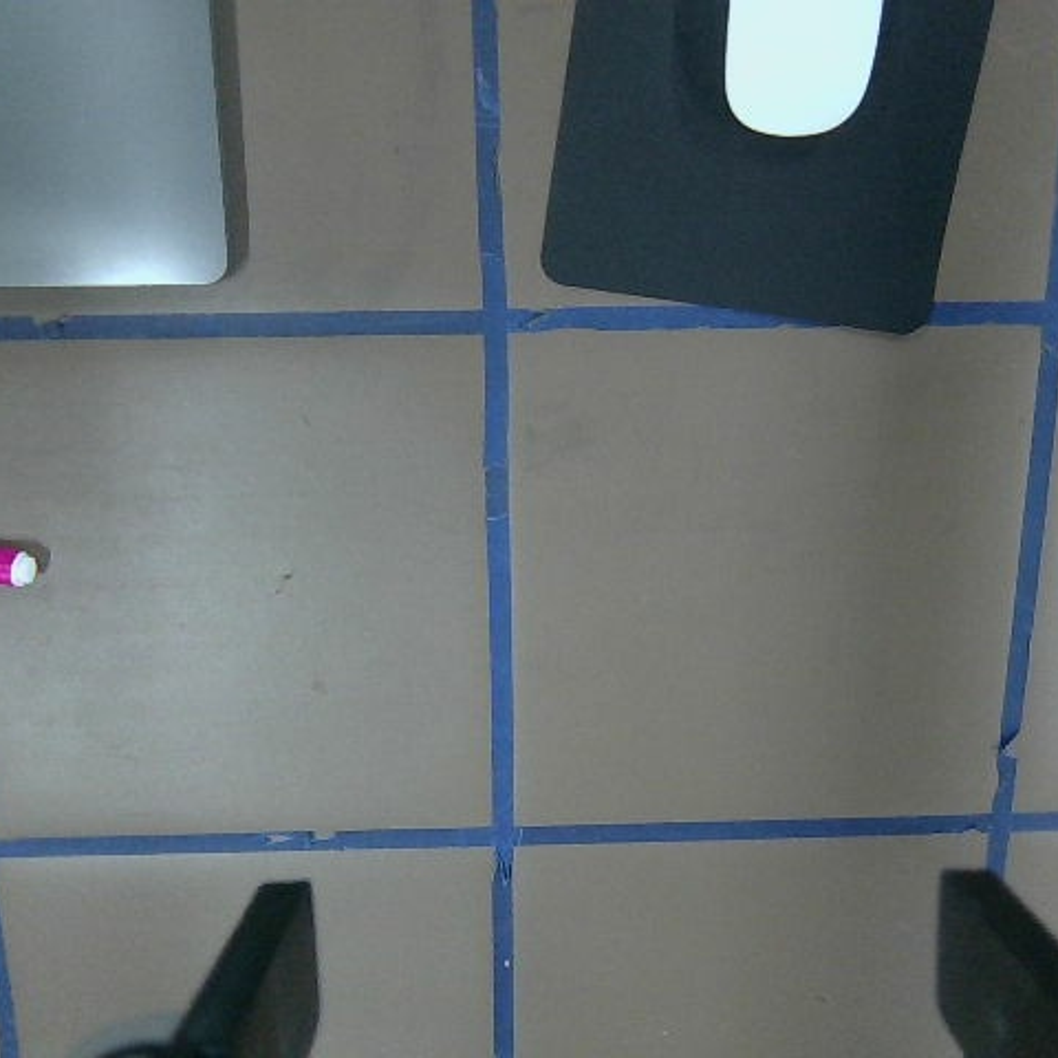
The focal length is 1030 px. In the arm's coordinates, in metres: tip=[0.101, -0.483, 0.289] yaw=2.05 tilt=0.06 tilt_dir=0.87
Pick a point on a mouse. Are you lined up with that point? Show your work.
Mouse: at (801, 67)
Going straight down, the gripper lands at: (556, 545)
Gap right in the image ≈ 0.100 m
Gap up in the image ≈ 0.192 m
Image right, in the arm's axes = (cos(yaw), sin(yaw)) = (cos(2.05), sin(2.05)) = (-0.461, 0.887)
Image up, in the arm's axes = (-sin(yaw), cos(yaw)) = (-0.887, -0.461)
Move = gap right × image right + gap up × image up = 0.100 × (-0.461, 0.887) + 0.192 × (-0.887, -0.461) = (-0.216, 0.000) m
Target = tip + move = (0.101, -0.483) + (-0.216, 0.000) = (-0.115, -0.483) m
Distance to move = √((-0.216)² + 0.000²) = 0.216 m
Lined up (within 0.02 m)? 0.216 ≥ 0.02, so no
